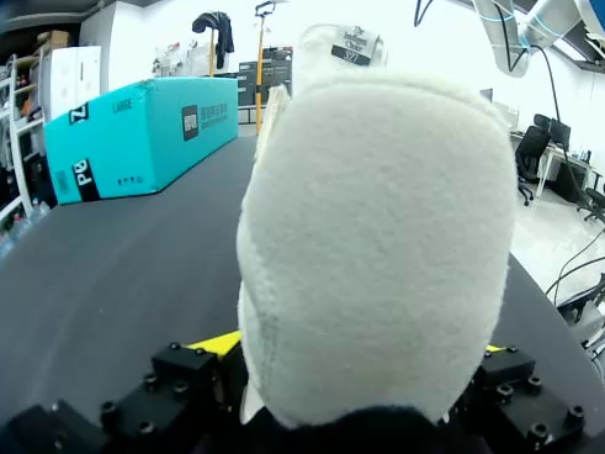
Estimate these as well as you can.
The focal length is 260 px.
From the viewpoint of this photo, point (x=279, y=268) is 4.6 cm away.
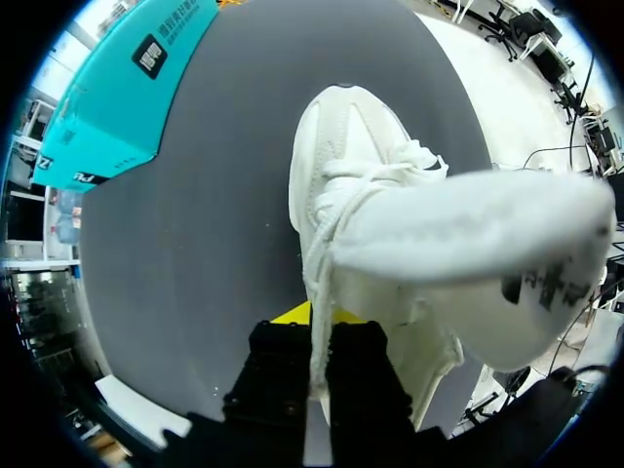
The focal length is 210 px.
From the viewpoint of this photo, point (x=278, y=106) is 18.3 cm away.
